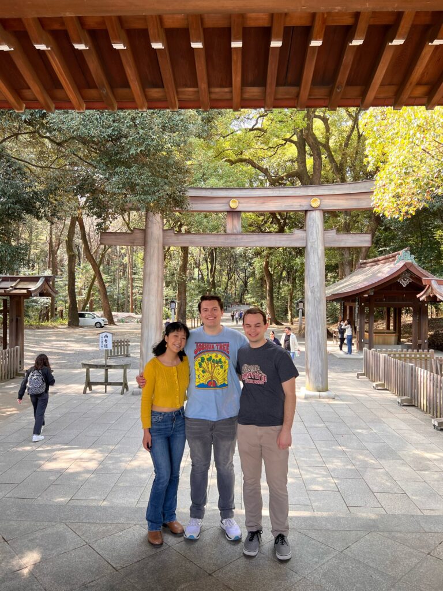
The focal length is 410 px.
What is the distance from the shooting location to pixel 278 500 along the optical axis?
299cm

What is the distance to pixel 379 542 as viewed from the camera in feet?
10.4

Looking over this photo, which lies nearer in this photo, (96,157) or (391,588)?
(391,588)

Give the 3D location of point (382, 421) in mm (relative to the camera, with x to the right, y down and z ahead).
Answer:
(2768, 2154, 7098)

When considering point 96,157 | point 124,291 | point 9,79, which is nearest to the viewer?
point 9,79

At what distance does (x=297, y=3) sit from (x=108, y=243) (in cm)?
745

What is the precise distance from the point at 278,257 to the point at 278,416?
88.1ft

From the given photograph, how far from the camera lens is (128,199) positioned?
7.95 m

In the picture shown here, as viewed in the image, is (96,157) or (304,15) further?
(96,157)

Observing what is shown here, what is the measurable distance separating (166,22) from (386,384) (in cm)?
927

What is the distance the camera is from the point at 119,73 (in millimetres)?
2918

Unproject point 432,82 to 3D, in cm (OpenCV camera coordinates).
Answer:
(149, -150, 292)

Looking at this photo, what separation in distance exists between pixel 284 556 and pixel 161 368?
1570 millimetres

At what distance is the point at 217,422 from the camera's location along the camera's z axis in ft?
10.3

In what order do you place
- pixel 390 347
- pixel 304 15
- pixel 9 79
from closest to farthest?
pixel 304 15 → pixel 9 79 → pixel 390 347

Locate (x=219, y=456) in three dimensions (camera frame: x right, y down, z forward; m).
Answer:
(-0.02, 1.24, 3.19)

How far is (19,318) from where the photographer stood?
11.7 m

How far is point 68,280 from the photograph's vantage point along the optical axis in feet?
89.7

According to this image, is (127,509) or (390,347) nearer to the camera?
(127,509)

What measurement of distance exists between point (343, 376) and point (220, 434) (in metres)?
9.44

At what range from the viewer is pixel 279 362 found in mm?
3006

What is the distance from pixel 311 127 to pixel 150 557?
2083 cm

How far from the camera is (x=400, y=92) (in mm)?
2945
